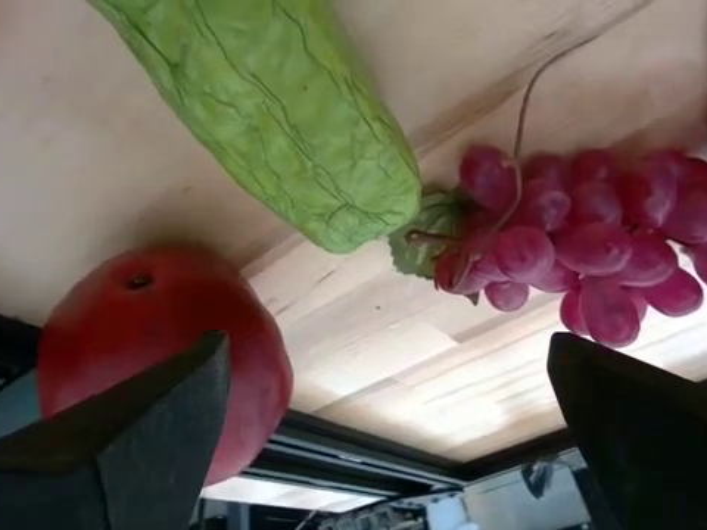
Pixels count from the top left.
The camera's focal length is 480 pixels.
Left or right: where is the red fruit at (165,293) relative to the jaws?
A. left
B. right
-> A. left
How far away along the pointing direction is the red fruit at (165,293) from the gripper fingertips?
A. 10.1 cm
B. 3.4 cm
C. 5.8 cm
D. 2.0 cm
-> B. 3.4 cm
